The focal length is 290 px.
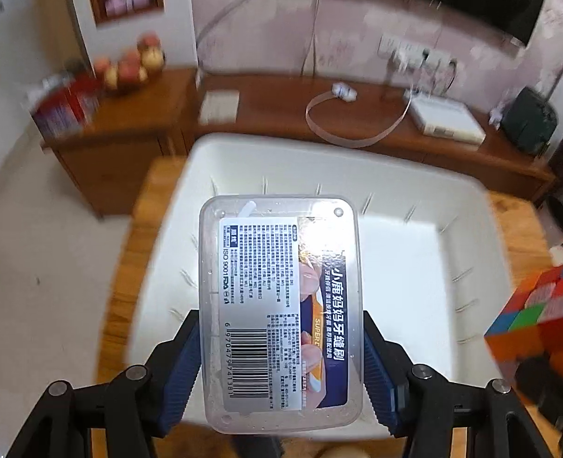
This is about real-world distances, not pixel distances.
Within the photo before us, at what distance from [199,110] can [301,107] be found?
348 millimetres

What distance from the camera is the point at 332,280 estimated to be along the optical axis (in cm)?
8.5

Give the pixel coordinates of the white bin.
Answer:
[452,286]

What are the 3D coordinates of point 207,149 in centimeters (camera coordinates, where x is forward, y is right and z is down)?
(26.0, -7.0, -7.7)

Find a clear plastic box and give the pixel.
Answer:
[281, 313]

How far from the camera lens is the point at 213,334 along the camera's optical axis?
0.078m

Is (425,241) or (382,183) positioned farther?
(425,241)

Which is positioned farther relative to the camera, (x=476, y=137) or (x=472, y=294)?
(x=476, y=137)

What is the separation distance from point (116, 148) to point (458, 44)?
4.464 ft

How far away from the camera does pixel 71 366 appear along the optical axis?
2.347ft

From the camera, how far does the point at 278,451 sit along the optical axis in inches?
6.73

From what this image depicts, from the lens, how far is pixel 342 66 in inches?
40.20

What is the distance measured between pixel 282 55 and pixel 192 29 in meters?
0.372

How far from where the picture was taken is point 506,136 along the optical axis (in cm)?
101.4

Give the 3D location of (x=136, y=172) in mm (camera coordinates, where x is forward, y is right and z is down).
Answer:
(827, -467, -188)

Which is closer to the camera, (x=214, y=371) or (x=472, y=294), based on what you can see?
(x=214, y=371)

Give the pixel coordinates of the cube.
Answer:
(554, 318)

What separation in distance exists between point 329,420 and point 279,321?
0.134 ft

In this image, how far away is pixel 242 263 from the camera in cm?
8.2

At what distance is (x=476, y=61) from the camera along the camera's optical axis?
88.6cm
